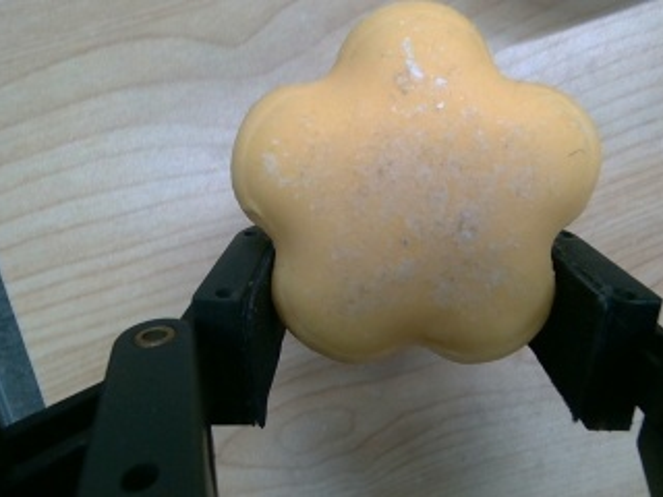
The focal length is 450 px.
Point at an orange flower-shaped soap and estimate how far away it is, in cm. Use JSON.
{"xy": [415, 162], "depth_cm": 7.3}
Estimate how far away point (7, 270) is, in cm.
13.9
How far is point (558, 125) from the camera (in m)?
0.07
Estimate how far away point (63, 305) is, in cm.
13.9
